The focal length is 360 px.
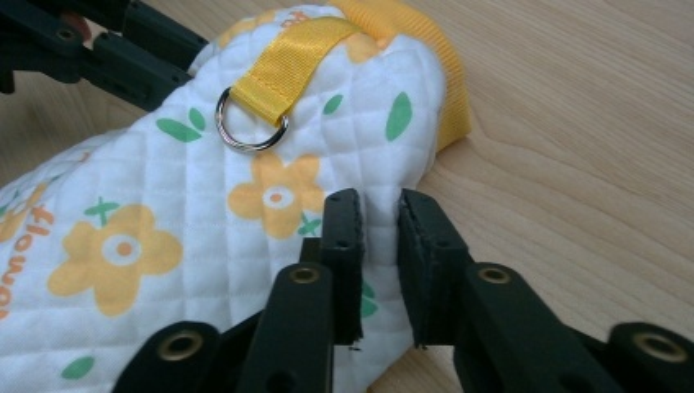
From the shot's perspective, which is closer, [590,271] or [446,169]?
[590,271]

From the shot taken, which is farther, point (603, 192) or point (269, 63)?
point (603, 192)

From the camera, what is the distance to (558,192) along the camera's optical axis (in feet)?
0.457

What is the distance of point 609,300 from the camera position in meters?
0.119

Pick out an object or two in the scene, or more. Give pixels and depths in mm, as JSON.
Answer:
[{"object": "yellow webbing strap", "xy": [292, 53], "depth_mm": 114}]

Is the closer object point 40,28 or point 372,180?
point 372,180

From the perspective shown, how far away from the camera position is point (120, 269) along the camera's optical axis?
0.100m

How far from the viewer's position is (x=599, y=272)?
0.405 feet

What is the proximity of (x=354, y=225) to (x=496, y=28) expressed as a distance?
0.163 meters

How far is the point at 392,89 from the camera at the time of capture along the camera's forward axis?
10.8cm

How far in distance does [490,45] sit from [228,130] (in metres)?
0.142

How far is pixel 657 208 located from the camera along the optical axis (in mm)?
130

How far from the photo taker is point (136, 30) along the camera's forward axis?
0.149 metres

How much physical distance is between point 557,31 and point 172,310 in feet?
0.683

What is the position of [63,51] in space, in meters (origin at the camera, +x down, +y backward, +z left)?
(-0.050, -0.123, 0.099)

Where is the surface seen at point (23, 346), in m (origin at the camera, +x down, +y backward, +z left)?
(0.040, -0.093, 0.085)

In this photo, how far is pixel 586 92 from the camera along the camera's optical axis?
0.159 meters

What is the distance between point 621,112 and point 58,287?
213 mm
